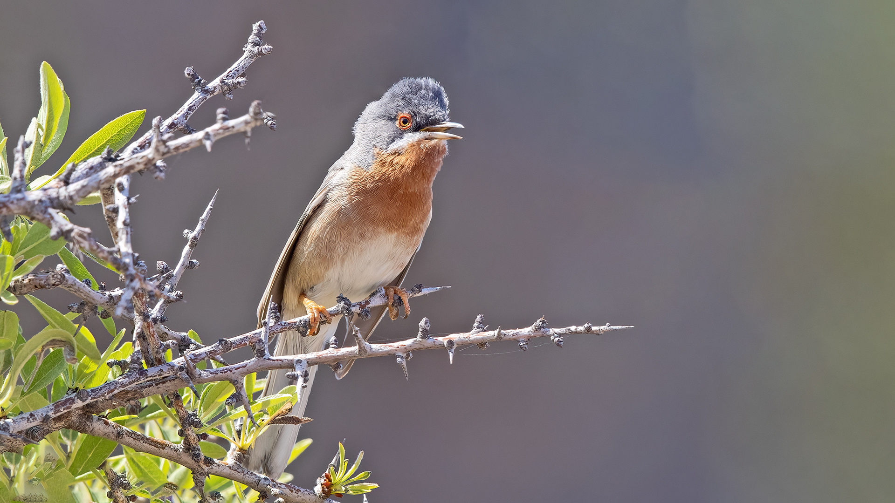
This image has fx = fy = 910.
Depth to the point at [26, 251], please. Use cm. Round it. Somewhere near 23 centimetres.
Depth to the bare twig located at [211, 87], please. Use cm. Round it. Somewhere near 25 centimetres.
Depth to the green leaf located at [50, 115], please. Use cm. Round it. Somewhere near 25 centimetres.
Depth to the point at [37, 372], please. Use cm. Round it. Somewhere near 25 centimetres.
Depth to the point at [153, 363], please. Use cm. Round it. Somewhere near 25 centimetres.
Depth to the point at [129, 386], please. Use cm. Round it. Somewhere near 24 centimetres.
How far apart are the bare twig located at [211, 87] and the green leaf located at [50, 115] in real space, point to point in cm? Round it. approx 4 centimetres
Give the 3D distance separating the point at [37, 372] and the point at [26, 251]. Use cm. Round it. It's about 4 centimetres.
